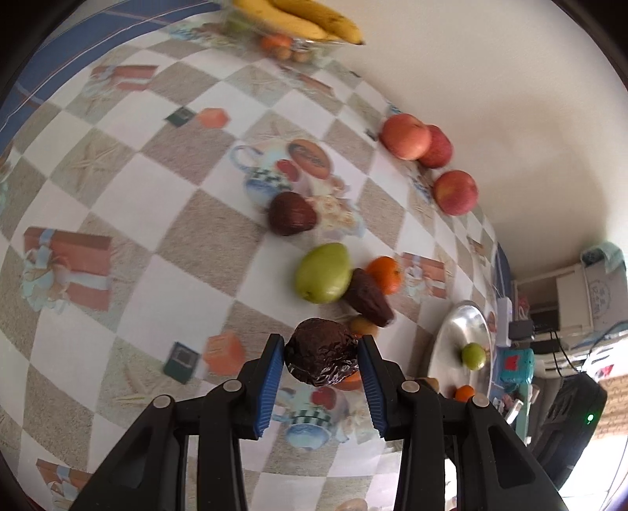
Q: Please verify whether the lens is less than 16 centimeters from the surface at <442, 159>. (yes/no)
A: No.
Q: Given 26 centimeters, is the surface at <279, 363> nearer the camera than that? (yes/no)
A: Yes.
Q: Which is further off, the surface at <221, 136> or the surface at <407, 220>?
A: The surface at <407, 220>.
